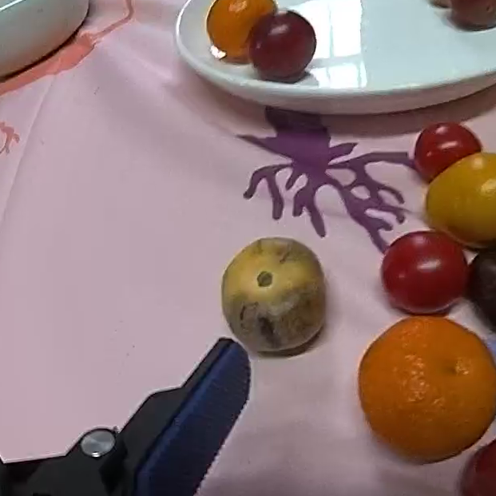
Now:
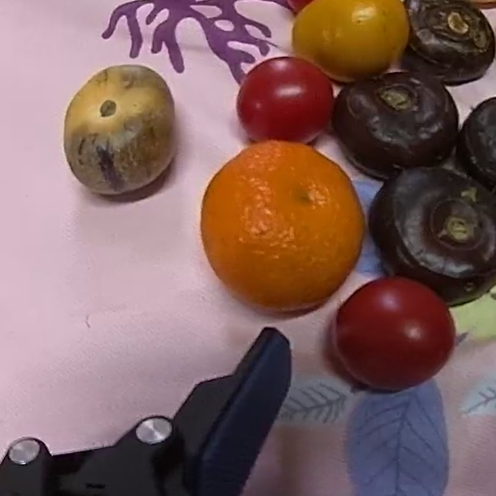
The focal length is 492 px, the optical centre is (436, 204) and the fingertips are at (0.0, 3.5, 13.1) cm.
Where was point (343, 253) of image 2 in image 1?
[484, 413]
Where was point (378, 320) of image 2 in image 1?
out of view
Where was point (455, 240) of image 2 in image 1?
out of view
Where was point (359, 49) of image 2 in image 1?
[489, 222]
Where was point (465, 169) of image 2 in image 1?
out of view
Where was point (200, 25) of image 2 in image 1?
[338, 192]
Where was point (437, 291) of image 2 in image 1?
out of view
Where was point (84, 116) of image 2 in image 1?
[242, 284]
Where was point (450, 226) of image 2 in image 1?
out of view
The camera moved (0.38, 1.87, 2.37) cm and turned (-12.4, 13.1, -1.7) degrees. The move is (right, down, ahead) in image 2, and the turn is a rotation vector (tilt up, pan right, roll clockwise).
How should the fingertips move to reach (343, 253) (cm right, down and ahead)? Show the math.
Match in image 1: (484, 413)
Lens distortion: too large to triangulate
Depth by eye ≈ 12.3 cm
Right of the camera = (x - centre x) * depth / focal length = (343 - 436) * 12.3 / 492 = -2.3 cm
Down from the camera = (y - centre y) * depth / focal length = (253 - 204) * 12.3 / 492 = 1.2 cm
Offset = (right, down, depth) - fingertips = (-2.3, 1.2, 12.3) - (0.0, 3.5, 13.1) = (-2.3, -2.3, -0.8) cm
Would the fingertips close on that exact spot? no
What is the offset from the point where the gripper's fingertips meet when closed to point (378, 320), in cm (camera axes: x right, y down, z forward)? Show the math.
Match in image 1: out of view, so can't triangulate
Depth by eye ≈ 11.4 cm
Right of the camera = (x - centre x) * depth / focal length = (378 - 436) * 11.4 / 492 = -1.3 cm
Down from the camera = (y - centre y) * depth / focal length = (320 - 204) * 11.4 / 492 = 2.7 cm
Offset = (right, down, depth) - fingertips = (-1.3, 2.7, 11.4) - (0.0, 3.5, 13.1) = (-1.3, -0.8, -1.7) cm
Would the fingertips close on that exact spot? maybe
